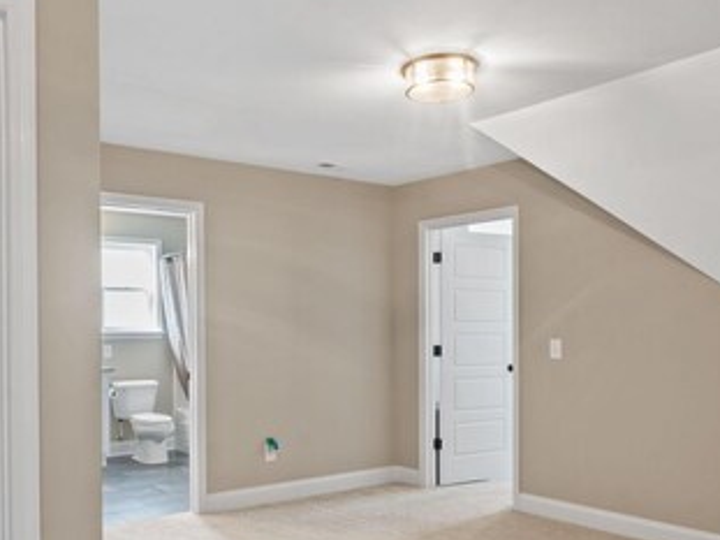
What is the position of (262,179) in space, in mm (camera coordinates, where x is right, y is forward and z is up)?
(-668, 5310, 603)

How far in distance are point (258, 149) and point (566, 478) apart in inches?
108

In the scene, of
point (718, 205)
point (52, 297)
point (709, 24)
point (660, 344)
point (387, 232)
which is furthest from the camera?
point (387, 232)

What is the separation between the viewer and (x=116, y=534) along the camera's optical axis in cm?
434

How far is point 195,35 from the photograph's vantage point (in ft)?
9.77

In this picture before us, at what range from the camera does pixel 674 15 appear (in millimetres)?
2875

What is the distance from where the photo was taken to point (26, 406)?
5.83 ft

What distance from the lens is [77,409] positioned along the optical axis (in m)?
1.88

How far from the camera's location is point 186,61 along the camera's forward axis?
128 inches

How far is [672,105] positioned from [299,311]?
2.76 metres

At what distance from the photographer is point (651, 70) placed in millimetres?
3401

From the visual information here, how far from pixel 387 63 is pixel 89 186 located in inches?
68.4

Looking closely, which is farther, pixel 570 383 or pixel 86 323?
pixel 570 383

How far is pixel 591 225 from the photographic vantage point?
481cm

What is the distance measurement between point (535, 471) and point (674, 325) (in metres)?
1.28

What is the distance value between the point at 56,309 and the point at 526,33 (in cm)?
203

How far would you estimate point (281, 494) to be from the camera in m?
5.19

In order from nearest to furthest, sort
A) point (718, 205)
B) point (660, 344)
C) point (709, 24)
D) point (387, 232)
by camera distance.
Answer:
1. point (709, 24)
2. point (718, 205)
3. point (660, 344)
4. point (387, 232)

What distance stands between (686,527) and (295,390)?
2.47m

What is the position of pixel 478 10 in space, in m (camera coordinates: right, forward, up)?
(0.39, 2.83, 0.89)

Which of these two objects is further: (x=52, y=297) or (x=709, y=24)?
(x=709, y=24)

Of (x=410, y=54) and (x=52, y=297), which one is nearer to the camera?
(x=52, y=297)

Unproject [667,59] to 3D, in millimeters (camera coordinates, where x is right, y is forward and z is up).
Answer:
(1181, 3276, 810)
